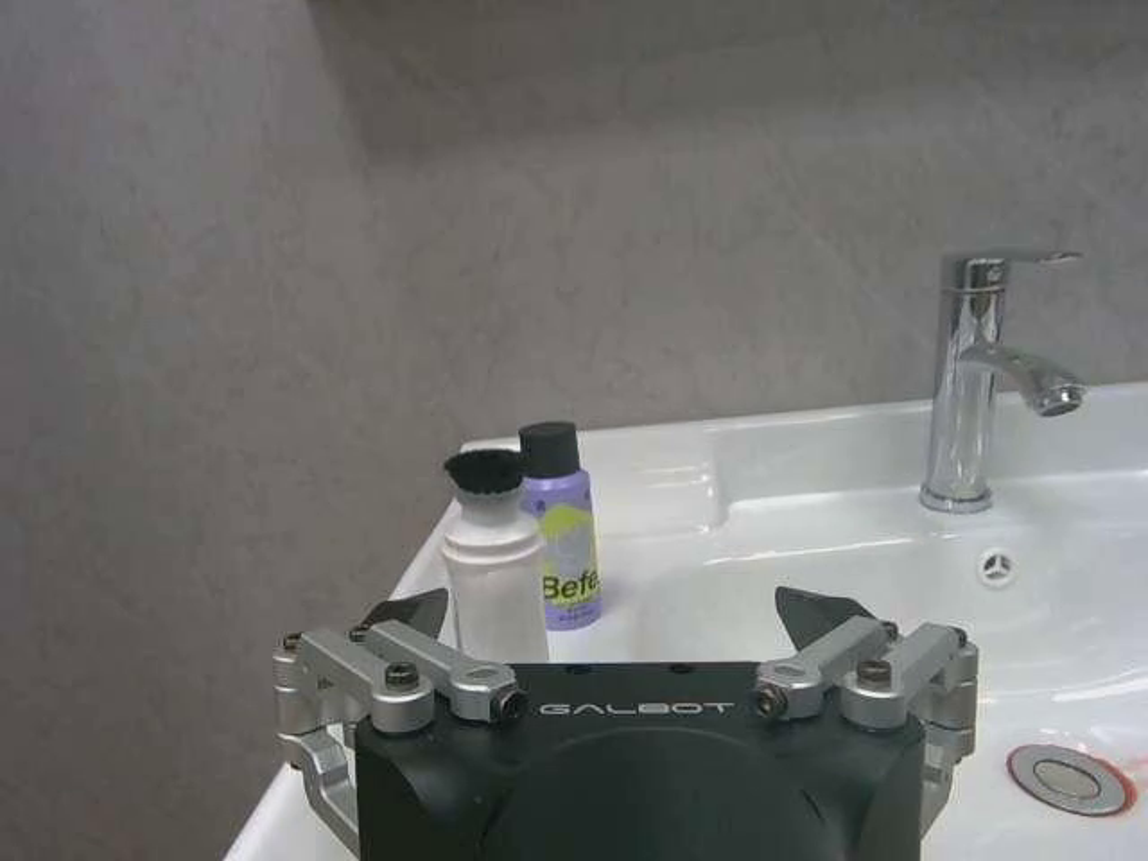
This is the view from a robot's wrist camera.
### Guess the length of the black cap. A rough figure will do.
3 cm

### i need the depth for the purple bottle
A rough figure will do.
41 cm

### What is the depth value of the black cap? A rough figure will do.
27 cm

